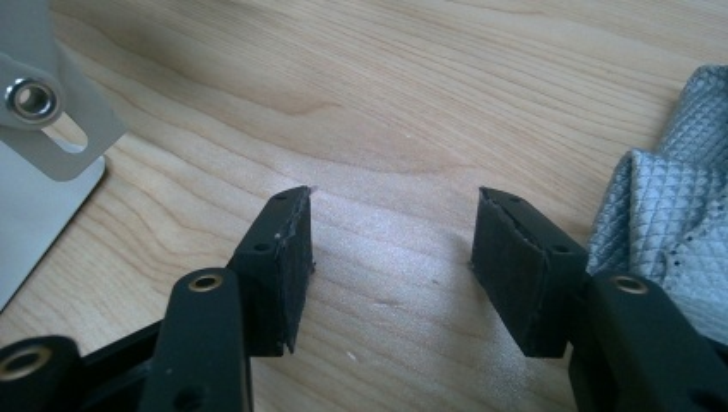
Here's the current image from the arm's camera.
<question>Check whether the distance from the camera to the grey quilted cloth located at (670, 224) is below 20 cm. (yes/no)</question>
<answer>yes</answer>
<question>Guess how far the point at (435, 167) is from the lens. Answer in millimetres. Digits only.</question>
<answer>126</answer>
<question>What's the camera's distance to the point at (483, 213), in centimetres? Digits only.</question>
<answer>9.3</answer>
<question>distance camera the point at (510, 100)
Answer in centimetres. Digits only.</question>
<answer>14.1</answer>
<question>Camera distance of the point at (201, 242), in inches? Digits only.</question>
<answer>4.4</answer>
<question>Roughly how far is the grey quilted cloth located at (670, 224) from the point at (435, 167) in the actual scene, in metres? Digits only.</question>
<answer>0.064</answer>
